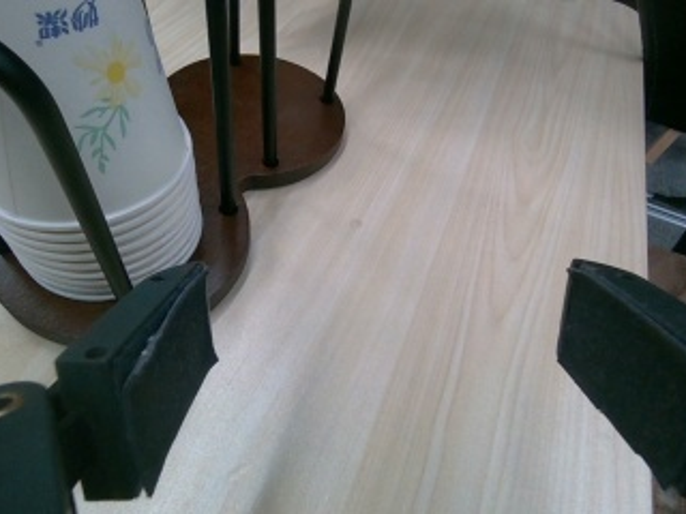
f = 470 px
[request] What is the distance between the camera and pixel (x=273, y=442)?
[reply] 16.7 centimetres, roughly.
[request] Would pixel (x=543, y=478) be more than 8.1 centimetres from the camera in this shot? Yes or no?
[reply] Yes
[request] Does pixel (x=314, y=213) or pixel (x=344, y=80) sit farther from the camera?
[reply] Pixel (x=344, y=80) is farther.
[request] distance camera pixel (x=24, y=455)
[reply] Roughly 5.2 centimetres.
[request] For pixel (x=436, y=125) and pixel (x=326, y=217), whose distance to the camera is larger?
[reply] The farther one is pixel (x=436, y=125).
